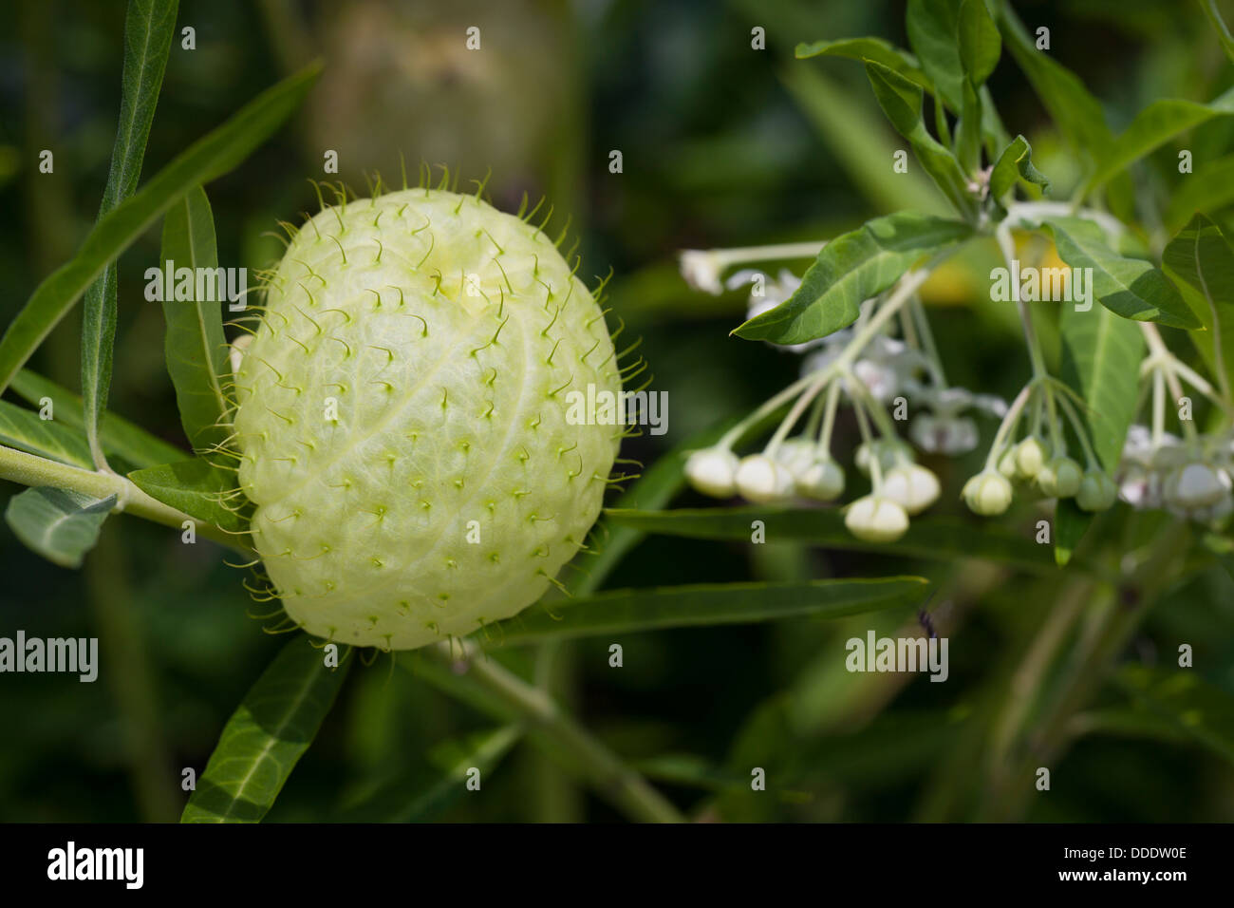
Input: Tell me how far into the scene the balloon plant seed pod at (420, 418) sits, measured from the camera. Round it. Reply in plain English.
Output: Around 21 cm.
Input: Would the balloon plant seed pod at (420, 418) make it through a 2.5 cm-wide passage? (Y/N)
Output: N.
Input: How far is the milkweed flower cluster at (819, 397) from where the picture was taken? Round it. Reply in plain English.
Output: The depth is 26 cm.
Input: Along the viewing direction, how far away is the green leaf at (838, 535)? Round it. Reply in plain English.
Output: It's 26 cm away.
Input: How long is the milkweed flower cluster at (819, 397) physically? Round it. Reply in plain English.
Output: Approximately 5 cm.
